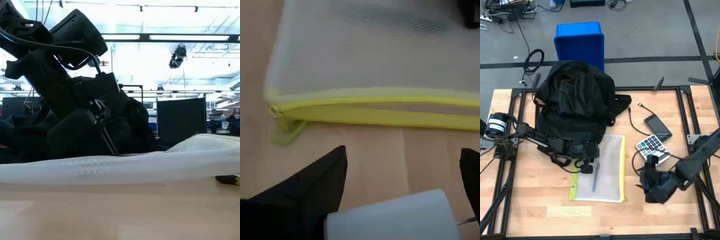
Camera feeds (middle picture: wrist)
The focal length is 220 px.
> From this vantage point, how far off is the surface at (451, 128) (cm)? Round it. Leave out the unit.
21
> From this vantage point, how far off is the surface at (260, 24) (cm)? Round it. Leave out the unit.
24
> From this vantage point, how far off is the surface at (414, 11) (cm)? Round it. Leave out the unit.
26
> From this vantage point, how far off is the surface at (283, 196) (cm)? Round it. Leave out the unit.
6
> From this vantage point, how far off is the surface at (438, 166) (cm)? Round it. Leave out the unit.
20
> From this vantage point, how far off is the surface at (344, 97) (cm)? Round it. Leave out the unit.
19
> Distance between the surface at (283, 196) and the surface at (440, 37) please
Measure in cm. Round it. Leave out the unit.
25
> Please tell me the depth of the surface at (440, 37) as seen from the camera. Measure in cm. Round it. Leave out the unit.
25
